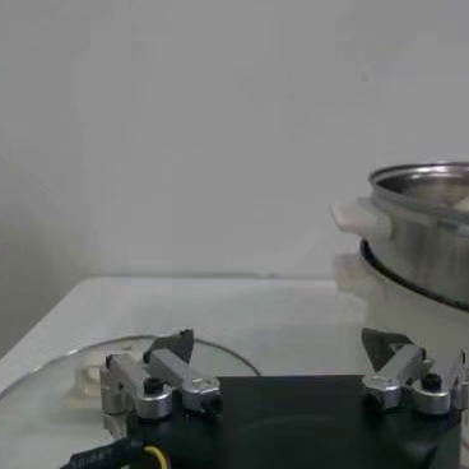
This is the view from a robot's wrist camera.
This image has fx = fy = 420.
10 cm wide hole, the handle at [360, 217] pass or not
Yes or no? Yes.
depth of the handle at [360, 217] 36.0 cm.
